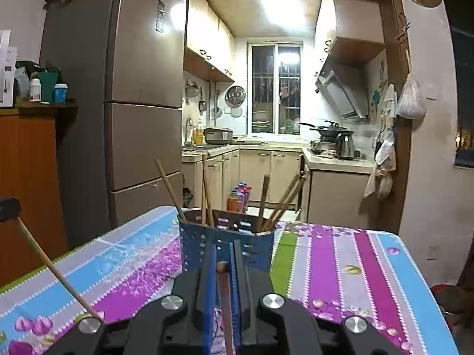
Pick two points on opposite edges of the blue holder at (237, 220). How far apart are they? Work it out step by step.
Actual size ≈ 14.0 cm
Opposite edges: (180, 239), (273, 242)
Apparent size = √((273 - 180)² + (242 - 239)²) = 93 px
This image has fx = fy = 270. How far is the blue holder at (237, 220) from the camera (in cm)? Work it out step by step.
Depth = focal length × actual size / apparent size = 270 × 14.0 / 93 = 40.6 cm
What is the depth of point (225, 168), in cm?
269.7
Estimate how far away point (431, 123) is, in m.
1.16
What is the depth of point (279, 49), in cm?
336.8
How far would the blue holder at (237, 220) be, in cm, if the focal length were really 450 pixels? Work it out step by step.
Depth = focal length × actual size / apparent size = 450 × 14.0 / 93 = 67.7 cm
